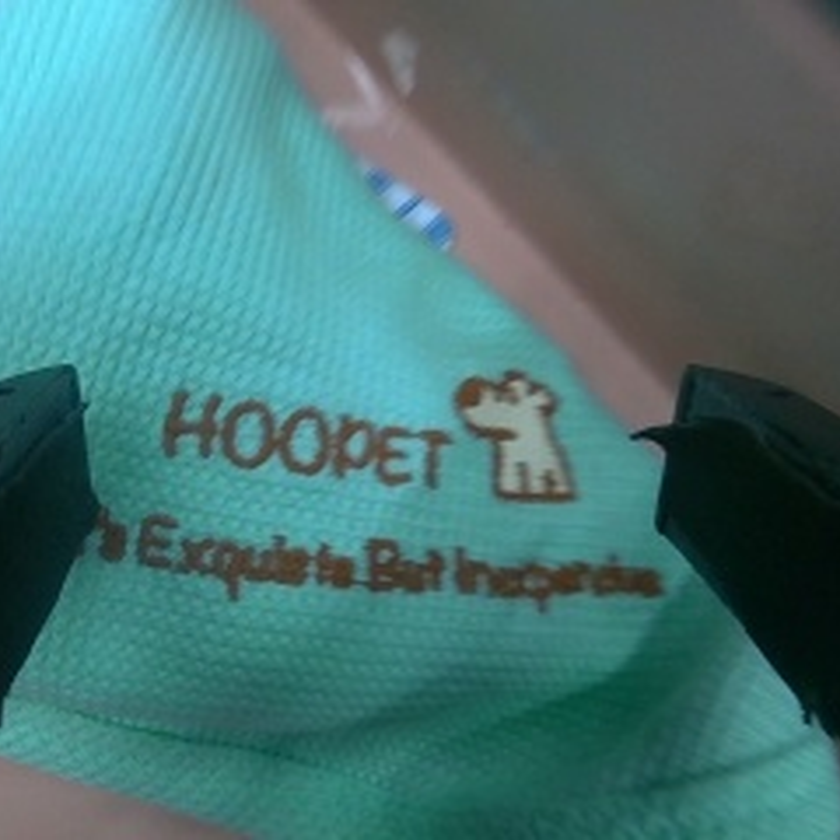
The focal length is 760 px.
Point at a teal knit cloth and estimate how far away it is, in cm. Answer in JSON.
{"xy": [386, 638], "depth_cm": 10.7}
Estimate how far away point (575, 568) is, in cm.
10.9
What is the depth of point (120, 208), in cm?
11.5
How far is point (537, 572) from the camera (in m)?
0.108
